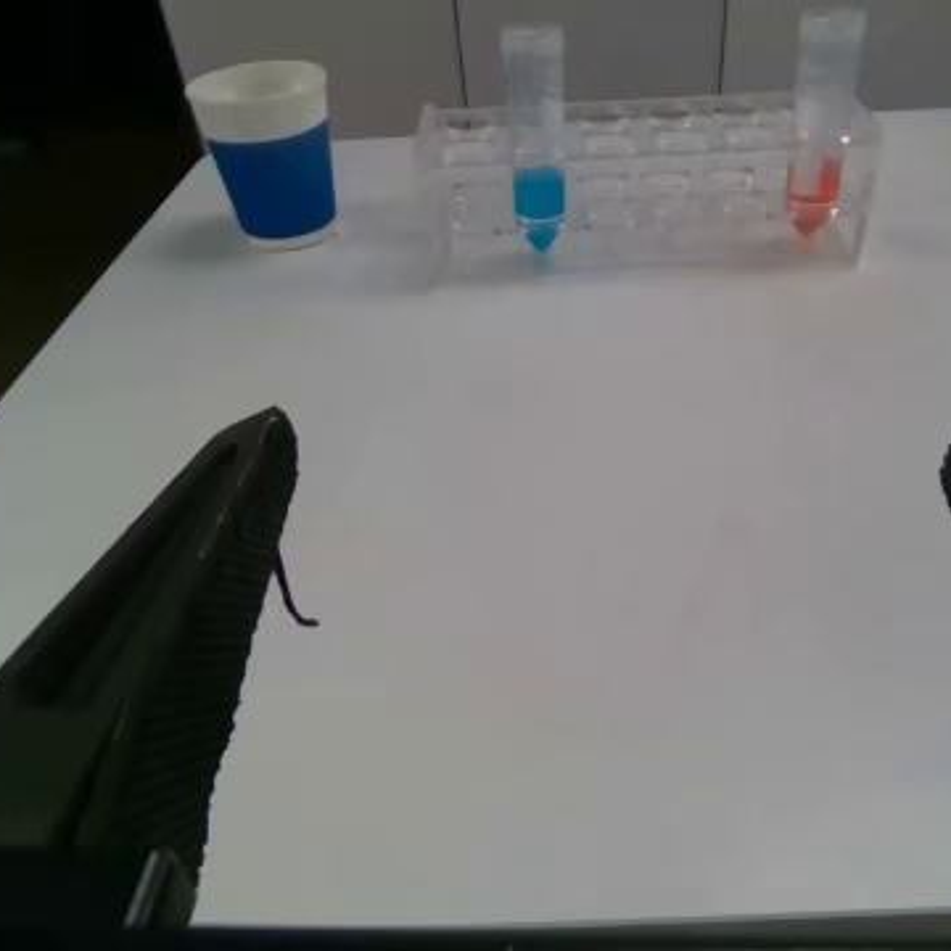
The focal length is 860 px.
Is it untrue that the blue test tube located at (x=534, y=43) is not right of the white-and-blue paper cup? Yes.
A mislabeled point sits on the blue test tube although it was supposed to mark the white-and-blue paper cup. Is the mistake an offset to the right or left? Right.
